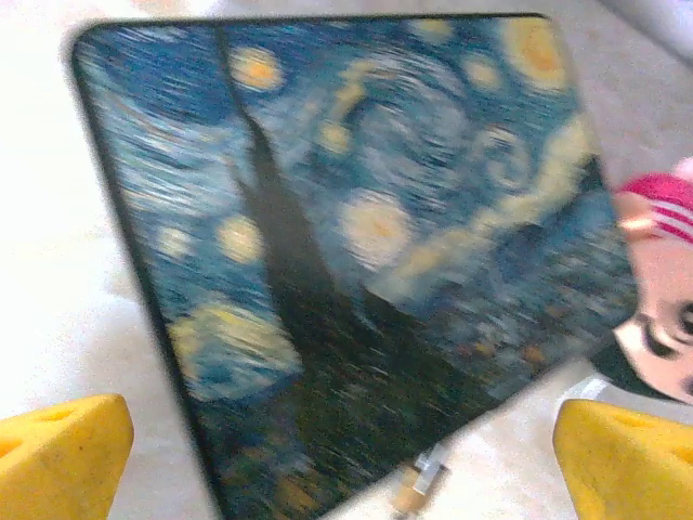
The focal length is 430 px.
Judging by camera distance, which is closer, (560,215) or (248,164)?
(248,164)

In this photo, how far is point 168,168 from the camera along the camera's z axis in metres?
0.137

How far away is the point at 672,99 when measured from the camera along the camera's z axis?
0.449m

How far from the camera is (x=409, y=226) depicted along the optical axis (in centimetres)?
17.4

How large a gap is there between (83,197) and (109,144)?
0.285ft

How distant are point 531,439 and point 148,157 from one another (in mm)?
301

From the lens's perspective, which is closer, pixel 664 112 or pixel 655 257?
pixel 655 257

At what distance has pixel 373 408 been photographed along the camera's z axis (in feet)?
0.512

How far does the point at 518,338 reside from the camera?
0.626 feet

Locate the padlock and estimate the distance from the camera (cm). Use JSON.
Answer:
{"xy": [417, 490], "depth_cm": 25.5}

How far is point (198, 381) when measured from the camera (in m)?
0.132

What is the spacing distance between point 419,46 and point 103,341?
19.7 centimetres

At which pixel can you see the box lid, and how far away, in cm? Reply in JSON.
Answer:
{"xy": [357, 217], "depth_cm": 16.4}

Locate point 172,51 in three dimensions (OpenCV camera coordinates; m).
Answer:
(-0.056, -0.071, 0.142)

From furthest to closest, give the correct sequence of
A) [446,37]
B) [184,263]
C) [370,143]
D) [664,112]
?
[664,112] > [446,37] > [370,143] > [184,263]

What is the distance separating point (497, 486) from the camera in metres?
0.281

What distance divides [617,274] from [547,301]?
5.9 centimetres

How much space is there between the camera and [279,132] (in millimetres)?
155

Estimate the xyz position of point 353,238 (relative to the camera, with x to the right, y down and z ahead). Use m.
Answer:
(0.005, -0.009, 0.162)
